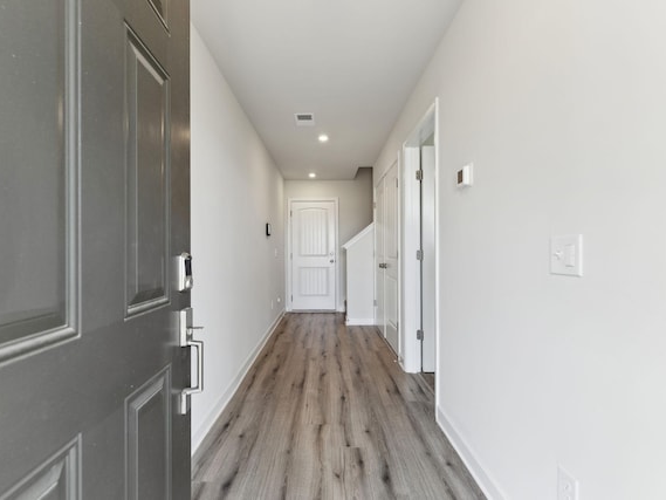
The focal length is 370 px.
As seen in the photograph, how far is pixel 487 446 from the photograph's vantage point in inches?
66.2

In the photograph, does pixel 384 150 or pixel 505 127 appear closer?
pixel 505 127

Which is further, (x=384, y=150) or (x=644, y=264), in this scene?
(x=384, y=150)

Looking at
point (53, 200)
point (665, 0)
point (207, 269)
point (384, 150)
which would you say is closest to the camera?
point (53, 200)

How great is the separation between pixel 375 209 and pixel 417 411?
126 inches

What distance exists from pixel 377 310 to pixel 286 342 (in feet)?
5.02

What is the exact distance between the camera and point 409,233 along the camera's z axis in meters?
3.28

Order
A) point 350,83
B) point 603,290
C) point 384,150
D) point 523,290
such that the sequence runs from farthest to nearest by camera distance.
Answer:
point 384,150
point 350,83
point 523,290
point 603,290

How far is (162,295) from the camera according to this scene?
83cm

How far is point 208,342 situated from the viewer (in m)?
2.22

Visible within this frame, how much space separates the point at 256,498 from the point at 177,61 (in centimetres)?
172

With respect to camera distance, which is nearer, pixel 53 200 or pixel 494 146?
pixel 53 200

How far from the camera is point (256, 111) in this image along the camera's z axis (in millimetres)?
3364

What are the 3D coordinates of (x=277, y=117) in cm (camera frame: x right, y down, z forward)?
(-53, -125, 351)

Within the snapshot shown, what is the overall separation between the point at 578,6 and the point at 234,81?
2.28 m

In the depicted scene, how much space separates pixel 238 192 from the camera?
3.11m

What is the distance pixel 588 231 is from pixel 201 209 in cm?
186

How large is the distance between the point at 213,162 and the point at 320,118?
1456mm

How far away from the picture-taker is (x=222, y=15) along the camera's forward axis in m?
2.01

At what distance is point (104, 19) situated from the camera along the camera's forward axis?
606mm

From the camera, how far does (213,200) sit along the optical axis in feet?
7.87

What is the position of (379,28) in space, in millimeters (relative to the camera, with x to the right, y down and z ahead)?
(265, -1269, 2142)

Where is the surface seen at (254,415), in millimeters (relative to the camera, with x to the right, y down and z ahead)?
(-520, 1088, 2440)
